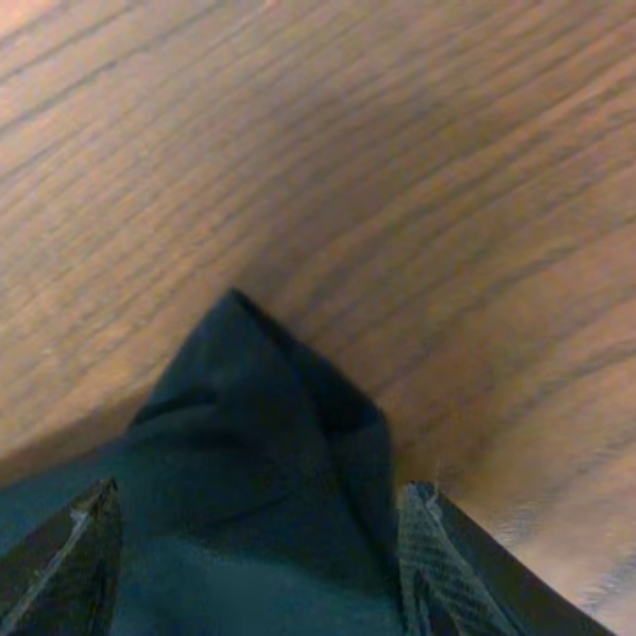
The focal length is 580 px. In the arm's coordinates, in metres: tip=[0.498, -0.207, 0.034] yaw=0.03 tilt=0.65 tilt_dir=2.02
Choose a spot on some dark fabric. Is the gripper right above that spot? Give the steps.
Dark fabric: pixel (249, 467)
Where the gripper would land: (314, 490)
Error right in the picture ≈ -0.016 m
Error up in the picture ≈ 0.004 m
Picture right, in the arm's axes = (cos(yaw), sin(yaw)) = (cos(0.03), sin(0.03)) = (1.000, 0.030)
Picture up, in the arm's axes = (-sin(yaw), cos(yaw)) = (-0.030, 1.000)
Move = error right × picture right + error up × picture up = -0.016 × (1.000, 0.030) + 0.004 × (-0.030, 1.000) = (-0.016, 0.004) m
Goal = tip + move = (0.498, -0.207) + (-0.016, 0.004) = (0.482, -0.203) m
Length of the move = √((-0.016)² + 0.004²) = 0.016 m
Lined up (within 0.02 m)? 0.016 < 0.02, so yes
